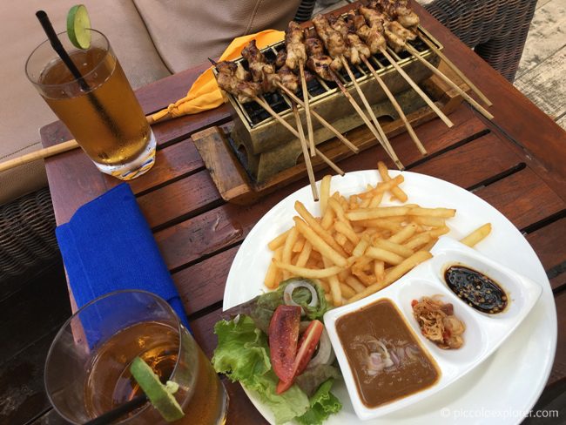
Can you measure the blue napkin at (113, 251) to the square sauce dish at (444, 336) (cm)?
30.6
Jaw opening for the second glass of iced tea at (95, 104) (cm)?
7.0
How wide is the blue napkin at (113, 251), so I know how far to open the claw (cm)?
9.7
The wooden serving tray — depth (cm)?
63.4
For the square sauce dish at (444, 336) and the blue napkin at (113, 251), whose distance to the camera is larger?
blue napkin
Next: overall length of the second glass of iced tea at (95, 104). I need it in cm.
15.5
